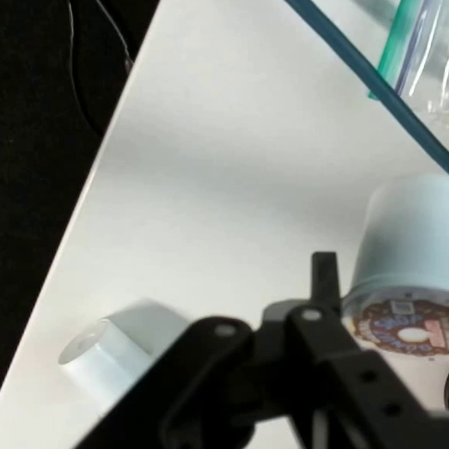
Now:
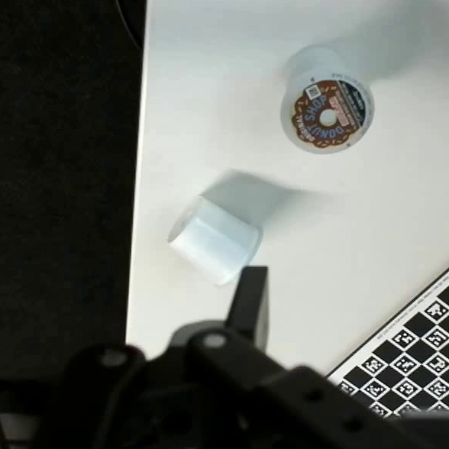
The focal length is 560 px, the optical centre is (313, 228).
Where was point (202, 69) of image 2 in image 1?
[143, 202]
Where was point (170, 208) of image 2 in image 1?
[69, 322]
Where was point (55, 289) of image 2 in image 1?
out of view
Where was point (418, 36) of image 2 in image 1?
[358, 219]
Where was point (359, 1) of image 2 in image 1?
[311, 178]
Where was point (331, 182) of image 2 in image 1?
hidden
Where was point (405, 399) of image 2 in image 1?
out of view
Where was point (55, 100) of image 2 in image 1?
out of view
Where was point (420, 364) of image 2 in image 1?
out of view
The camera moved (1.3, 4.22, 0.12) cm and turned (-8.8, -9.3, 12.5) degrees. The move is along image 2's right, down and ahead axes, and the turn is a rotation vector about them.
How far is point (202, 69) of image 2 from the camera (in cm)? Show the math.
In image 1: (143, 202)
Lens distortion: small
Corrected for the turn = (143, 202) rotated by (8.8, 9.3, -12.5) degrees = (225, 145)
Shift in y = 145 - 69 = 76 px
Pixels from centre = 145 - 228 = -83 px
Depth = (focal length * move down - pixels from centre * move ahead) / shift = (560 * 4.22 - (-83) * 0.12) / 76 = (2363.2 - (-9.96)) / 76 = 2373.16 / 76 = 31.2 cm
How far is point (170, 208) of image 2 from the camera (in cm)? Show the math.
In image 1: (69, 322)
Lens distortion: small
Corrected for the turn = (69, 322) rotated by (8.8, 9.3, -12.5) degrees = (189, 270)
Shift in y = 270 - 208 = 62 px
Pixels from centre = 270 - 228 = 42 px
Depth = (focal length * move down - pixels from centre * move ahead) / shift = (560 * 4.22 - 42 * 0.12) / 62 = (2363.2 - 5.04) / 62 = 2358.16 / 62 = 38.0 cm
